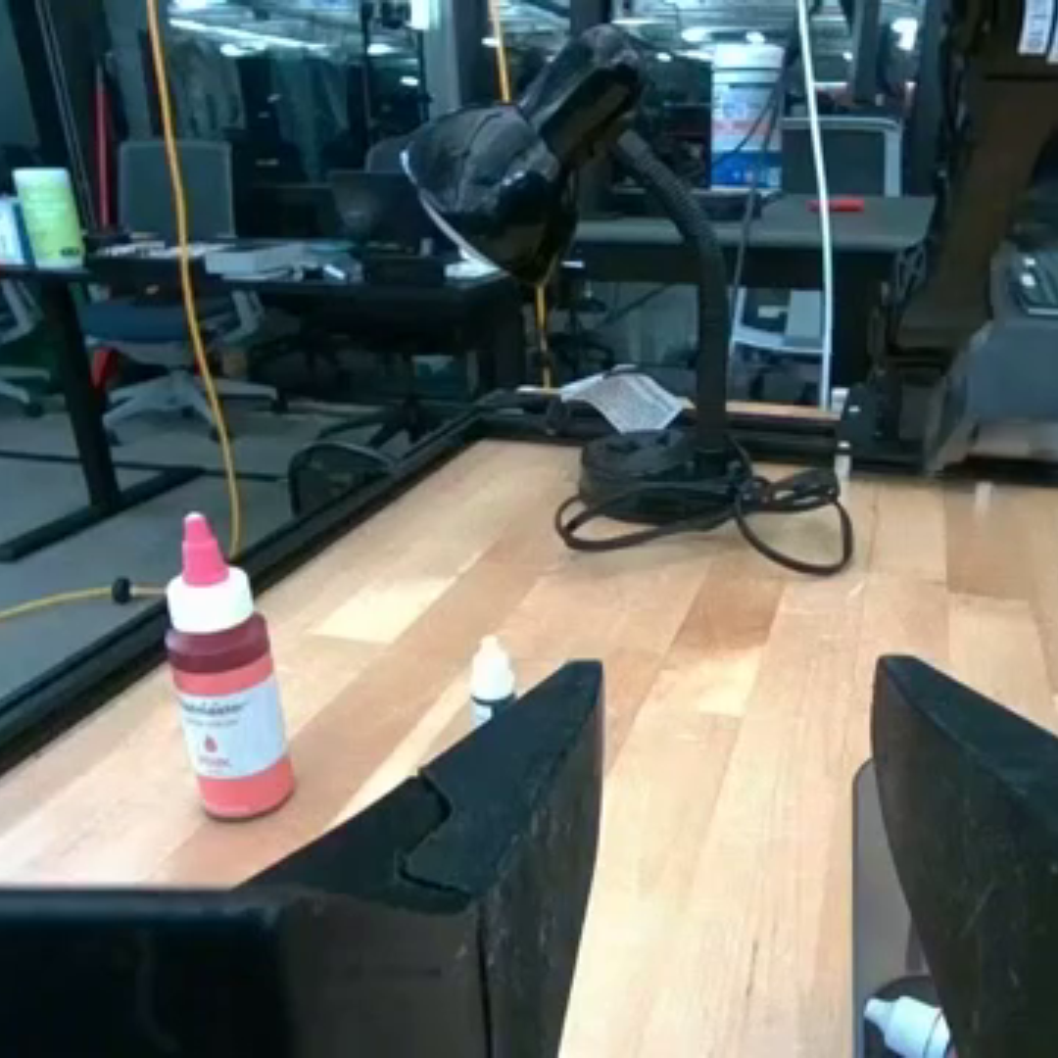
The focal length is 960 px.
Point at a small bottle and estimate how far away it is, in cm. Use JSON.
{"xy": [218, 656], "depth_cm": 34.0}
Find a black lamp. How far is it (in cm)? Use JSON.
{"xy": [498, 157], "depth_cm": 60.9}
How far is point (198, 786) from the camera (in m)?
0.385
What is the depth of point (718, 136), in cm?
143.3
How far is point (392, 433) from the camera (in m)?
3.330
